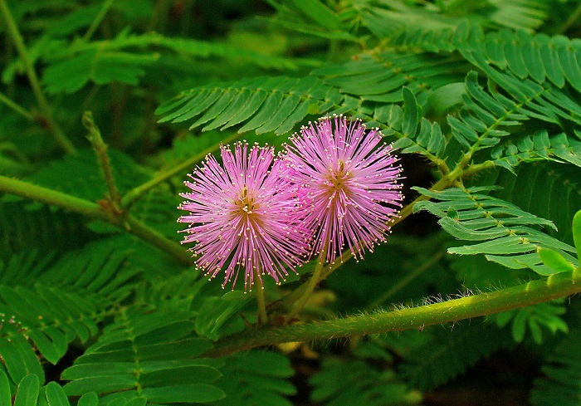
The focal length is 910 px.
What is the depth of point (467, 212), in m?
0.122
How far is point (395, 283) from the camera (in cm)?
19.7
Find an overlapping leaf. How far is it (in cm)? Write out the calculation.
Position in the image: (494, 228)
Endpoints: (416, 188), (577, 263)
Span in pixels = sqrt((577 - 416)^2 + (263 - 188)^2) = 178 px
Physical span ≈ 2.3 cm
Depth = focal length * physical span / span in pixels = 910 * 2.3 / 178 = 11.8 cm
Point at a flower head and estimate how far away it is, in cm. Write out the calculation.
Position in the image: (345, 183)
Endpoints: (327, 117), (360, 256)
Span in pixels = sqrt((360 - 327)^2 + (256 - 117)^2) = 143 px
Physical span ≈ 1.9 cm
Depth = focal length * physical span / span in pixels = 910 * 1.9 / 143 = 12.1 cm
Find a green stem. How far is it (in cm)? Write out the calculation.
Position in the image: (169, 173)
Endpoints: (121, 203), (238, 134)
Span in pixels = sqrt((238 - 121)^2 + (203 - 134)^2) = 136 px
Physical span ≈ 2.2 cm
Depth = focal length * physical span / span in pixels = 910 * 2.2 / 136 = 14.7 cm
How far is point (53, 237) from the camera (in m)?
0.174
